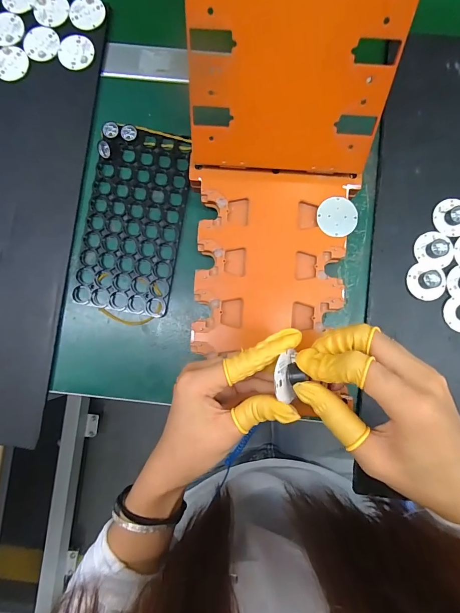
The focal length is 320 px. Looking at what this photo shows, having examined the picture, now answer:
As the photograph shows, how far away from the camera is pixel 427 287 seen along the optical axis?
33.0 centimetres

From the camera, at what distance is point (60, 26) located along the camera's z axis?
0.361 m

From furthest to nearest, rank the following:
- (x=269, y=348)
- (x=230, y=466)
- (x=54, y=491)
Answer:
(x=54, y=491)
(x=230, y=466)
(x=269, y=348)

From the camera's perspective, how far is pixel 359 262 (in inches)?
13.52

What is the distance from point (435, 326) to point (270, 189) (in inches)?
8.63

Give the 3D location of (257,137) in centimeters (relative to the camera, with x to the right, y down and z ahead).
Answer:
(2.5, -15.2, 29.3)

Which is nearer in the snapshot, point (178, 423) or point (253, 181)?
point (178, 423)

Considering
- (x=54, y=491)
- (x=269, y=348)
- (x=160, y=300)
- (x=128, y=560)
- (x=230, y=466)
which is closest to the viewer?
(x=269, y=348)

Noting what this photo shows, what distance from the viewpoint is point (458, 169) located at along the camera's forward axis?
351 millimetres

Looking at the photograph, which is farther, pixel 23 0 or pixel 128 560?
pixel 23 0

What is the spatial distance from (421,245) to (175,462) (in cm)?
31.4

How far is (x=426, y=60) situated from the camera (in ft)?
1.143

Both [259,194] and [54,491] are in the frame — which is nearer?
[259,194]

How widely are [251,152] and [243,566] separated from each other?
0.357 m

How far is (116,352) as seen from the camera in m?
0.342

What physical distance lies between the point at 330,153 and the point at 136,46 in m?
0.257

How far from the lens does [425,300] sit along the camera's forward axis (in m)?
0.332

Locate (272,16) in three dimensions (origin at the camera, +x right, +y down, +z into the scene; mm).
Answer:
(31, -212, 236)

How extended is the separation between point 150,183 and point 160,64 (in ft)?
0.446

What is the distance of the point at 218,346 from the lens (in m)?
0.311

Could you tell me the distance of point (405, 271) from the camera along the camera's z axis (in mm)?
337

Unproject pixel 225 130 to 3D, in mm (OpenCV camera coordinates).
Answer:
(-4, -157, 288)

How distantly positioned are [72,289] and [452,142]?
1.448 ft
